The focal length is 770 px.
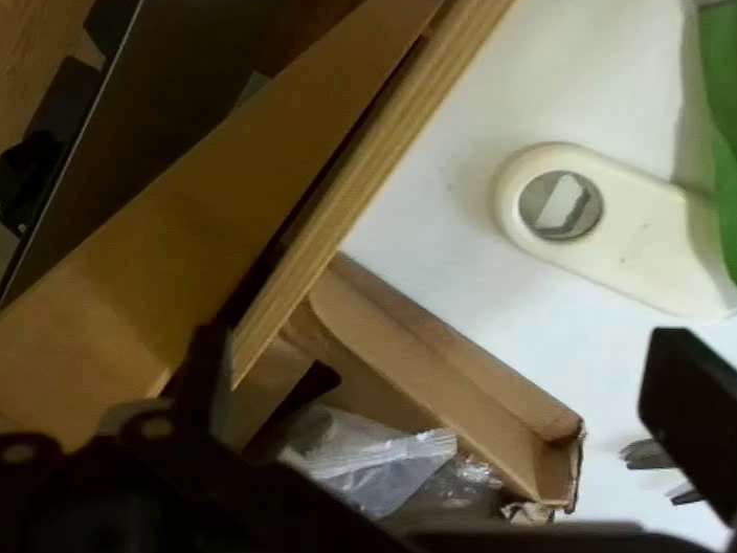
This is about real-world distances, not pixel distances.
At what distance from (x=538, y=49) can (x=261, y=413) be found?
17.8 cm

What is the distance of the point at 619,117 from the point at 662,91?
0.016m

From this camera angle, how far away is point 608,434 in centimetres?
35.6

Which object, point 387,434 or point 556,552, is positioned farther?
point 387,434

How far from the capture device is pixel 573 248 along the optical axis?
1.012 feet

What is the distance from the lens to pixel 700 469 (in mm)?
144

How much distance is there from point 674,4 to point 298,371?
19.3cm

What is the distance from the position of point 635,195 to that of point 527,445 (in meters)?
0.118

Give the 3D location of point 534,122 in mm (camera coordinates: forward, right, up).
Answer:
(296, 62, 58)

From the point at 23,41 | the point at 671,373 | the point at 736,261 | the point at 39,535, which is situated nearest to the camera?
the point at 39,535

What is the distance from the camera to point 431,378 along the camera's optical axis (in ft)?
1.064

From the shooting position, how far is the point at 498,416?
338 millimetres

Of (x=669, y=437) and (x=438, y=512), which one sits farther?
(x=438, y=512)

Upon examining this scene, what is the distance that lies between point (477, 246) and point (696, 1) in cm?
11.6

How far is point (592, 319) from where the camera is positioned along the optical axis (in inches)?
12.94

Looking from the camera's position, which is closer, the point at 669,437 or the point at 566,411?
the point at 669,437

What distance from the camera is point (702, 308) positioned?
30.8 centimetres

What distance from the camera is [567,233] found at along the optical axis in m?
0.314

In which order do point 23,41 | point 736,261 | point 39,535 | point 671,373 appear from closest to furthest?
point 39,535 < point 671,373 < point 736,261 < point 23,41

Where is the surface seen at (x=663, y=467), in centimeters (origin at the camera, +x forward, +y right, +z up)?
(35.2, 12.7, -8.3)

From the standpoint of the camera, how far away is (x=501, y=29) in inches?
11.15

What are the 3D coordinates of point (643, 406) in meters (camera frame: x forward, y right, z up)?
(0.167, 0.056, -0.027)

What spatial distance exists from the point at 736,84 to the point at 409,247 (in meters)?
0.132
